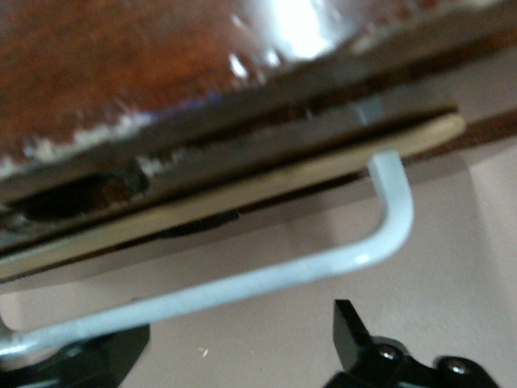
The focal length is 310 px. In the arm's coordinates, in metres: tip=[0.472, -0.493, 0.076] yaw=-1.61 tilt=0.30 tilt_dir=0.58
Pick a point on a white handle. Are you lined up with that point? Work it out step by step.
White handle: pixel (324, 267)
Where the gripper would land: (267, 292)
Offset right in the picture ≈ 0.043 m
Offset up in the picture ≈ 0.029 m
Picture right, in the arm's axes = (cos(yaw), sin(yaw)) = (cos(-1.61), sin(-1.61)) = (-0.039, -0.999)
Picture up, in the arm's axes = (-sin(yaw), cos(yaw)) = (0.999, -0.039)
Move = offset right × picture right + offset up × picture up = 0.043 × (-0.039, -0.999) + 0.029 × (0.999, -0.039) = (0.027, -0.044) m
Target = tip + move = (0.472, -0.493) + (0.027, -0.044) = (0.499, -0.537) m
Distance to move = √(0.027² + (-0.044)²) = 0.052 m
Lined up (within 0.02 m)? 0.052 ≥ 0.02, so no
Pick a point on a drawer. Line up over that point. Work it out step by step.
Drawer: pixel (242, 190)
Where the gripper would land: (267, 292)
Offset right in the picture ≈ 0.020 m, ignoring height (the point only appears left of the landing spot because of the viewpoint)
Offset up in the picture ≈ 0.052 m
Picture right, in the arm's axes = (cos(yaw), sin(yaw)) = (cos(-1.61), sin(-1.61)) = (-0.039, -0.999)
Picture up, in the arm's axes = (-sin(yaw), cos(yaw)) = (0.999, -0.039)
Move = offset right × picture right + offset up × picture up = 0.020 × (-0.039, -0.999) + 0.052 × (0.999, -0.039) = (0.051, -0.022) m
Target = tip + move = (0.472, -0.493) + (0.051, -0.022) = (0.523, -0.515) m
Distance to move = √(0.051² + (-0.022)²) = 0.056 m
Lined up before moving (within 0.02 m)? 0.056 ≥ 0.02, so no
